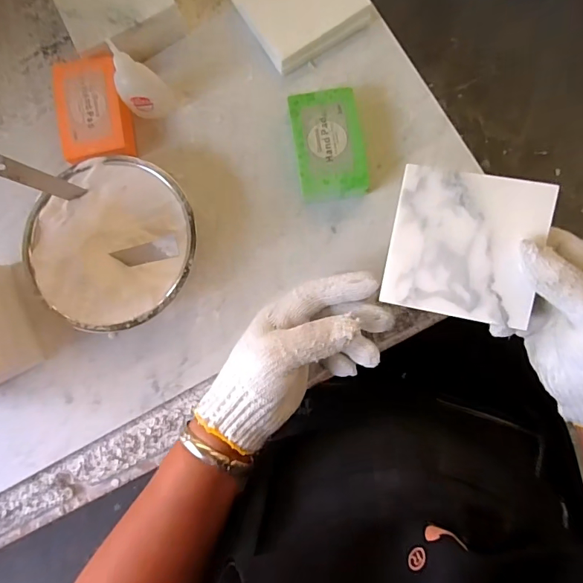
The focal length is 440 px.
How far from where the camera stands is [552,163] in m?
1.25

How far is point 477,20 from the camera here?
1196 mm

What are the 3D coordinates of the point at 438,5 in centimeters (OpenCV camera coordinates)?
(43.4, -84.7, 125.3)

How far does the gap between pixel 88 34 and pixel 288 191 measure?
0.24 metres

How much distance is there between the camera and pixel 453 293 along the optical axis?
1.023ft

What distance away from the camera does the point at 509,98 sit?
122.4cm

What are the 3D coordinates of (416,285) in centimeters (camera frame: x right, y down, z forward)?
(8.8, -0.5, 31.5)

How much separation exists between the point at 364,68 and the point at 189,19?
188 millimetres

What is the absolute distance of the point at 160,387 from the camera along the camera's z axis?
400 mm

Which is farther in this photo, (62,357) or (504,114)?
(504,114)

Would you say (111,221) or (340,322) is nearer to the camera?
(340,322)

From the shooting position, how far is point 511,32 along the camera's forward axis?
45.92 inches

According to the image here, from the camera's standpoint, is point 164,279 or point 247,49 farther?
point 247,49

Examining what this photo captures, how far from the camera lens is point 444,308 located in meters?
0.31

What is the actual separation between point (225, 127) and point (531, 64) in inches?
45.76

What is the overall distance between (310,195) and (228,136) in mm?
105

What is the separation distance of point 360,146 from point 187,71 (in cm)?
19.6

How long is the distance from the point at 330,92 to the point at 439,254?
181mm

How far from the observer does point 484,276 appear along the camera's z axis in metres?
0.31

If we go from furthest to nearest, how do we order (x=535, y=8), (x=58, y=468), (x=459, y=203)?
1. (x=535, y=8)
2. (x=58, y=468)
3. (x=459, y=203)

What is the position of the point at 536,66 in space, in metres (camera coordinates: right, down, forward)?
(0.675, -0.622, 1.189)

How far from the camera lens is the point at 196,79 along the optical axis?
41.9 cm

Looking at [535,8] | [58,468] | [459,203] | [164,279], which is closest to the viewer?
[459,203]
